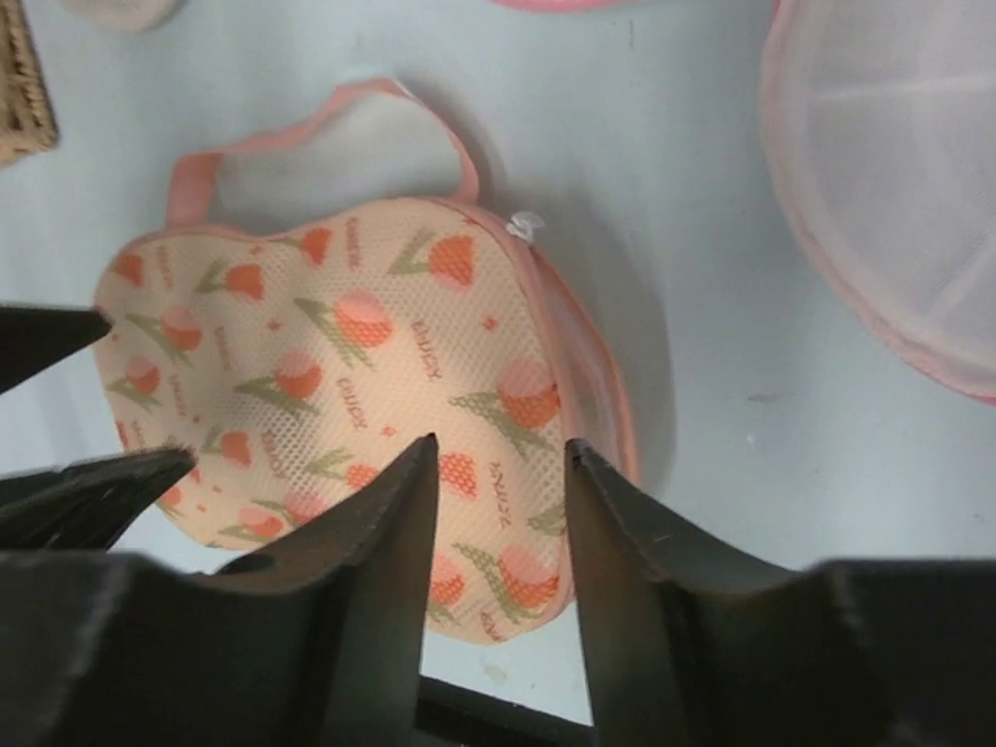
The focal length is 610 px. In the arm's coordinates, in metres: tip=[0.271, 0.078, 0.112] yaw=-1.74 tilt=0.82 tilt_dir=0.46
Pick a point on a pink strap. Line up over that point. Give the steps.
Pink strap: pixel (195, 171)
Going straight down, the gripper lands at: (604, 387)
Error right in the image ≈ -0.243 m
Error up in the image ≈ 0.081 m
Image right, in the arm's axes = (cos(yaw), sin(yaw)) = (cos(-1.74), sin(-1.74)) = (-0.168, -0.986)
Image up, in the arm's axes = (-sin(yaw), cos(yaw)) = (0.986, -0.168)
Move = error right × image right + error up × image up = -0.243 × (-0.168, -0.986) + 0.081 × (0.986, -0.168) = (0.121, 0.226) m
Target = tip + move = (0.271, 0.078) + (0.121, 0.226) = (0.392, 0.304) m
Length of the move = √(0.121² + 0.226²) = 0.256 m
Lined up already (within 0.02 m)? 0.256 ≥ 0.02, so no
